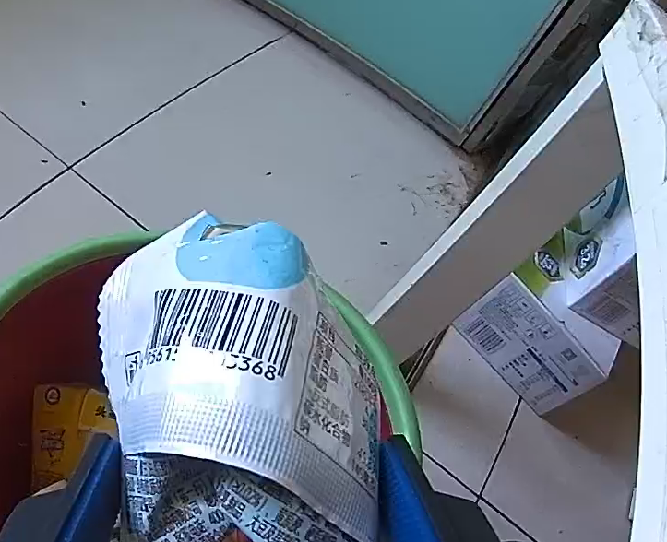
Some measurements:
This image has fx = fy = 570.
Can you tell if the point at (x=70, y=470) is closer to the camera than the point at (x=635, y=290)?

Yes.

Estimate the real-world distance between the point at (x=635, y=290) and the point at (x=111, y=460). (in centimetres)

~58.3 cm.

What distance is there between the point at (x=291, y=331) and the point at (x=214, y=323) in centimetres?

~1.4 cm.

Tell me the distance from the camera to the point at (x=120, y=512). (in centimetres)

~9.4 cm.

is the camera less than 20 cm away from the point at (x=291, y=331)

Yes.

The point at (x=70, y=470) is how far from the point at (x=191, y=238) in centimetres?

~27.3 cm.

So how far away from us is the point at (x=191, y=238) in this picture in centimetres?

~11.0 cm.

Tell me if the point at (x=111, y=460) is beyond 12 cm from the camera.

No.

